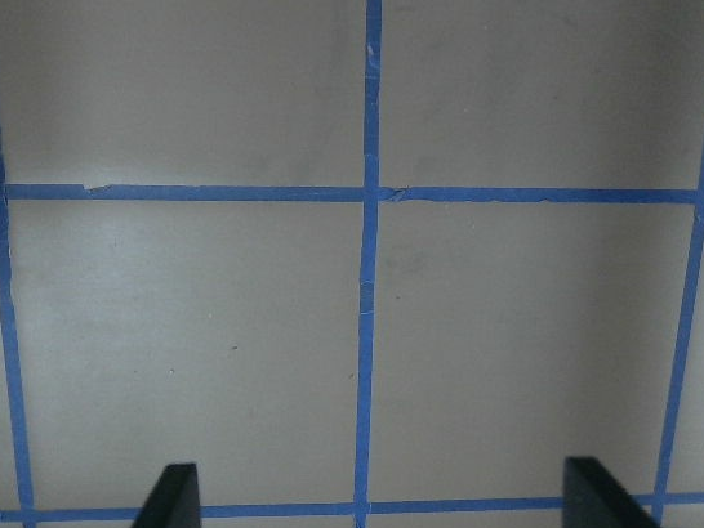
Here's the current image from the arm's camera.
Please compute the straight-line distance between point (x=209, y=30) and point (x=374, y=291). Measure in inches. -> ~8.4 in.
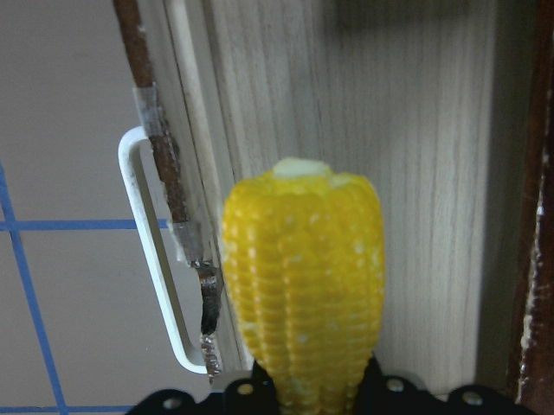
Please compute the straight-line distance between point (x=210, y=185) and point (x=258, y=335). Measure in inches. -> ~4.3 in.
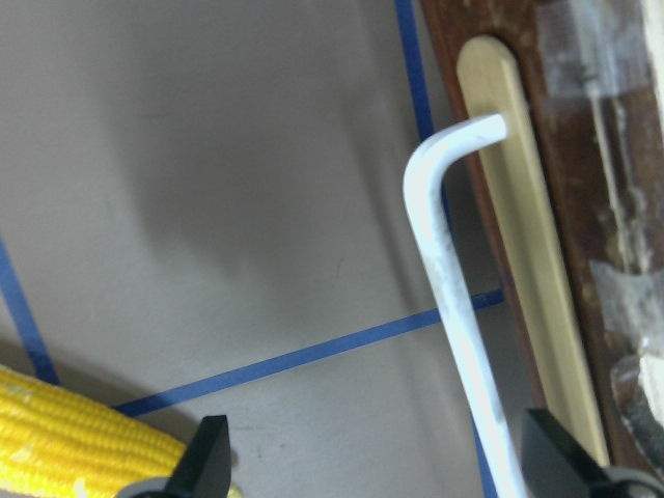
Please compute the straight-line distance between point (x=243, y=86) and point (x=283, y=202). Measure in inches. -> ~2.6 in.
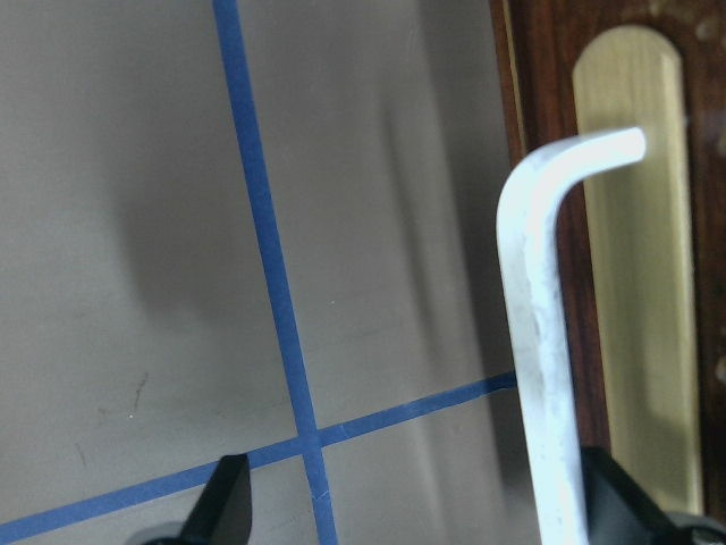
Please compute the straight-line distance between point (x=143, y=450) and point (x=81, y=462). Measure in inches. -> ~1.0 in.
